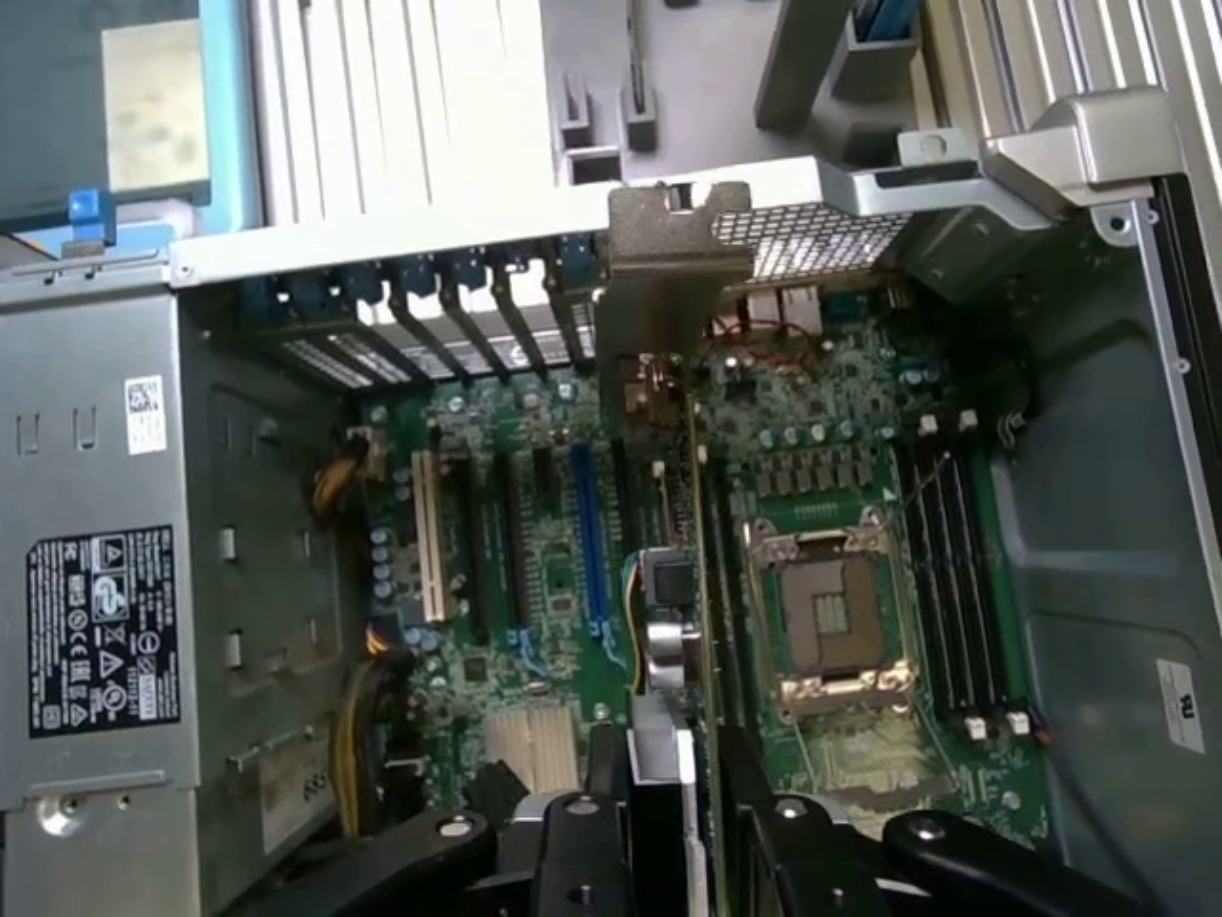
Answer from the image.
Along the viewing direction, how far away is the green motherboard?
386 mm
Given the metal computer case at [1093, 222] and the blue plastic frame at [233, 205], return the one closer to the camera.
the metal computer case
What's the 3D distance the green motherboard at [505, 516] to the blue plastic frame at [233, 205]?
221 mm
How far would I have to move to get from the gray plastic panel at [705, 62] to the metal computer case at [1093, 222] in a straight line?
262 mm
